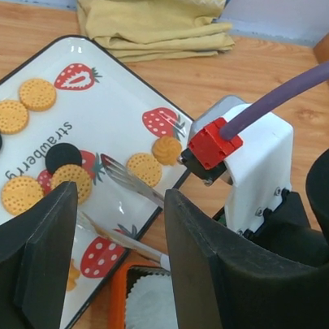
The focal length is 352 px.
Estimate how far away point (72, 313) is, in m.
0.366
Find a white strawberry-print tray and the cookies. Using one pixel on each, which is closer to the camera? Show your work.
White strawberry-print tray: pixel (111, 107), depth ≈ 49.1 cm
Cookies: pixel (23, 194), depth ≈ 40.5 cm
Comparison: 40.5 < 49.1
Closer to the camera: cookies
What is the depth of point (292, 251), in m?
0.197
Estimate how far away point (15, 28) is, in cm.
51.6
